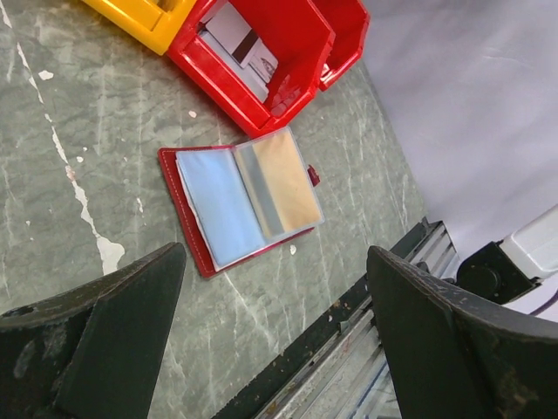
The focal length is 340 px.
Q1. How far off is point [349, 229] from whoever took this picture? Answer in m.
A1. 0.434 meters

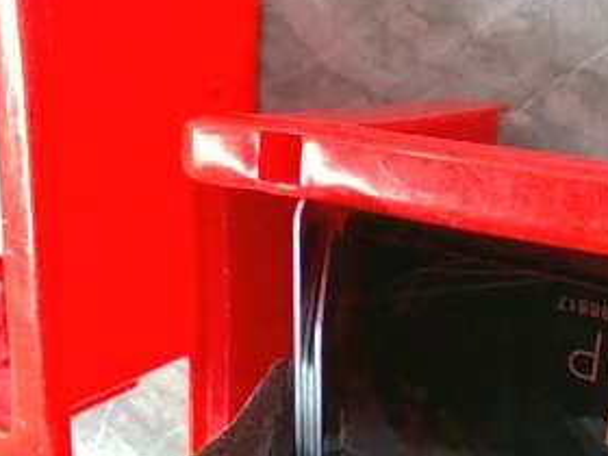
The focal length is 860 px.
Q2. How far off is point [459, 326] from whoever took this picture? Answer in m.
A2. 0.170 meters

